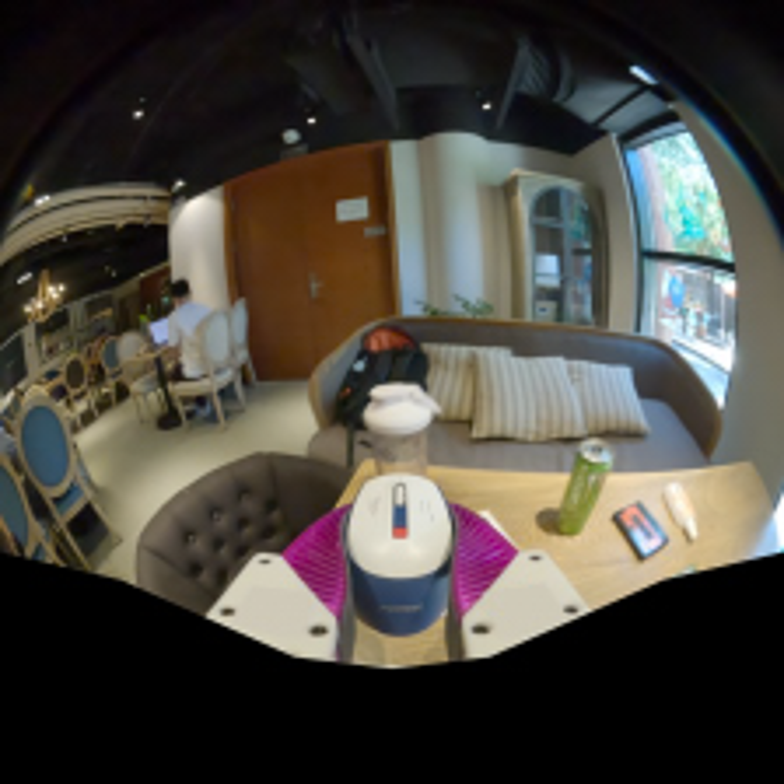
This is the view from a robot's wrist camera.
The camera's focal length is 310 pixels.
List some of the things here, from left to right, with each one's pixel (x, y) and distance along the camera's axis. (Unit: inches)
brown tufted leather armchair: [190, 551]; 19.9 in
blue upholstered chair: [215, 344]; 89.7 in
blue upholstered chair: [239, 313]; 109.2 in
brown wooden door: [309, 281]; 118.3 in
black backpack: [386, 355]; 57.0 in
clear plastic blender cup: [397, 418]; 16.0 in
striped pillow: [449, 365]; 53.8 in
striped pillow: [516, 397]; 44.6 in
glass display cabinet: [558, 225]; 79.3 in
green beverage can: [593, 460]; 13.3 in
striped pillow: [607, 393]; 41.7 in

